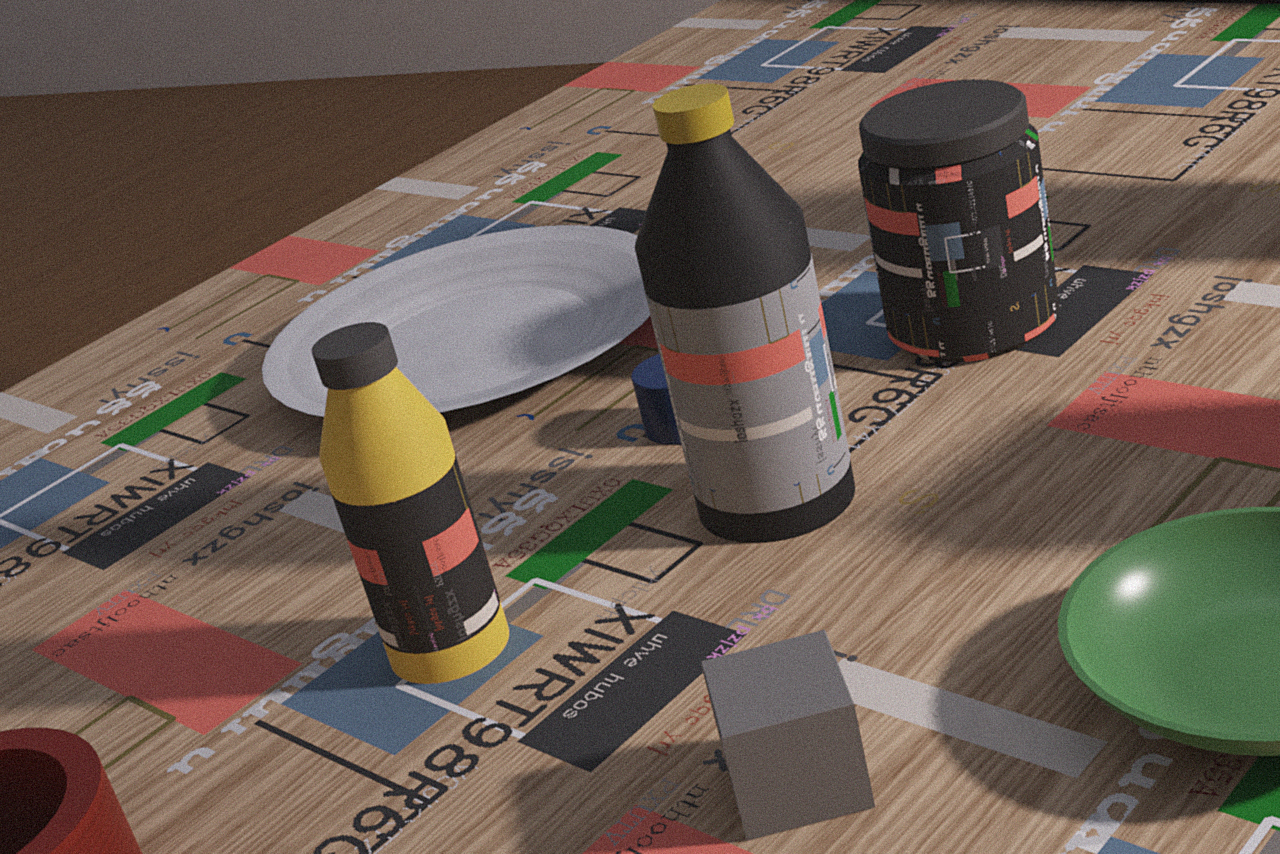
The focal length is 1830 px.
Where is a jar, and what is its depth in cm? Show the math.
Pixel: (958, 220)
Opposite edges: (936, 83), (982, 359)
Span in pixels = sqrt((982 - 936)**2 + (359 - 83)**2) = 280 px
Real span ~ 13.4 cm
Depth = focal length * real span / span in pixels = 1830 * 13.4 / 280 = 87.6 cm
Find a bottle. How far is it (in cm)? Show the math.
Pixel: (740, 331)
Opposite edges: (687, 87), (787, 539)
Span in pixels = sqrt((787 - 687)**2 + (539 - 87)**2) = 463 px
Real span ~ 19.2 cm
Depth = focal length * real span / span in pixels = 1830 * 19.2 / 463 = 75.9 cm
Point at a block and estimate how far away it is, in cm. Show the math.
Pixel: (788, 734)
Opposite edges: (766, 644), (813, 822)
Span in pixels = sqrt((813 - 766)**2 + (822 - 644)**2) = 184 px
Real span ~ 6.1 cm
Depth = focal length * real span / span in pixels = 1830 * 6.1 / 184 = 60.7 cm
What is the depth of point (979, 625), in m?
0.684
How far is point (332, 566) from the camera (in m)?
0.831
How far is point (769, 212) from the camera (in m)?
0.715
